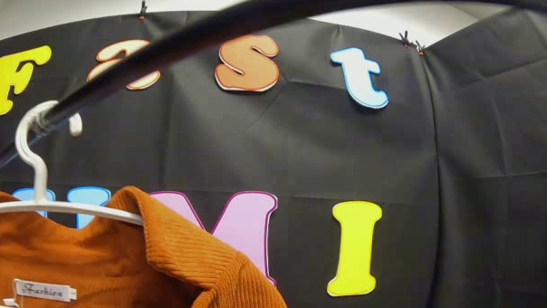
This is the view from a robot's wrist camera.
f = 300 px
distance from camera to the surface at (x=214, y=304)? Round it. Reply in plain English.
Maybe 15 cm.

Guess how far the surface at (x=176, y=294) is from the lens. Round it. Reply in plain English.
17 cm, roughly.

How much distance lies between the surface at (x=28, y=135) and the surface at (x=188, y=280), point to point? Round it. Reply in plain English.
Approximately 18 cm.

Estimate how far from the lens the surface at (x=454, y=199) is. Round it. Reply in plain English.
Around 86 cm.

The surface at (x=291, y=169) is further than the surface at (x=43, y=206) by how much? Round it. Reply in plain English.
Something like 63 cm.

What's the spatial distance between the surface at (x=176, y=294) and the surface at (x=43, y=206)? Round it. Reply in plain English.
12 cm or so.

